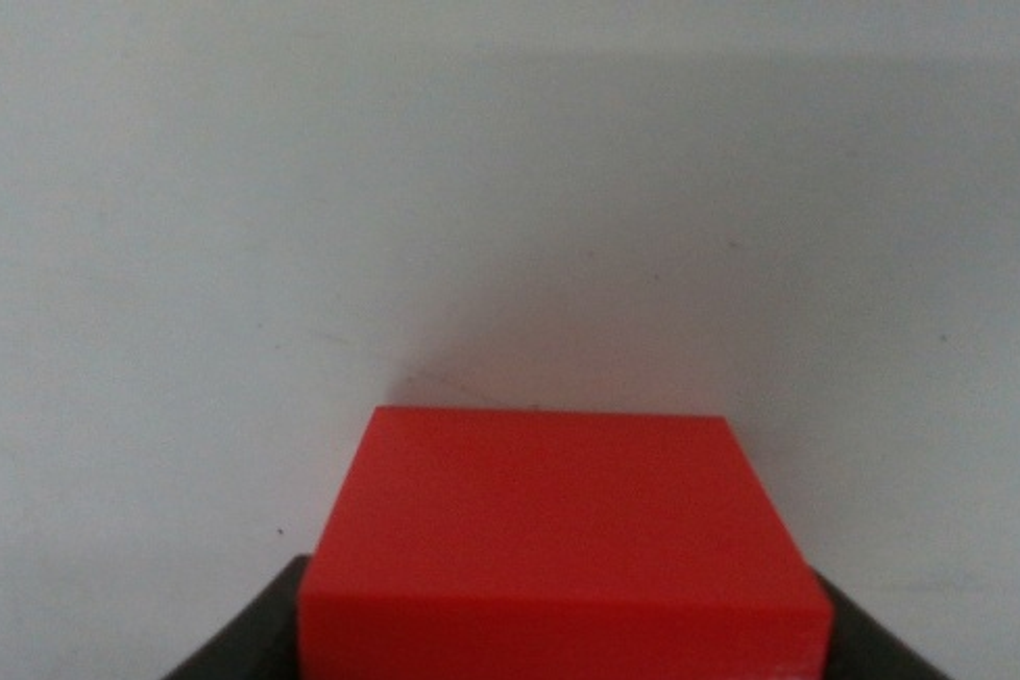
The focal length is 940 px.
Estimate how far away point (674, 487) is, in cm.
11.4
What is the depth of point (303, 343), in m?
0.132
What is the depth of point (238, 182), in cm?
12.5
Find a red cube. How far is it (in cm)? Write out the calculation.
Position in the image: (555, 553)
Edge pixels: (303, 578), (814, 578)
Apparent size = 814 − 303 = 511 px
Real size ≈ 5.1 cm
Depth = focal length × real size / apparent size = 940 × 5.1 / 511 = 9.4 cm
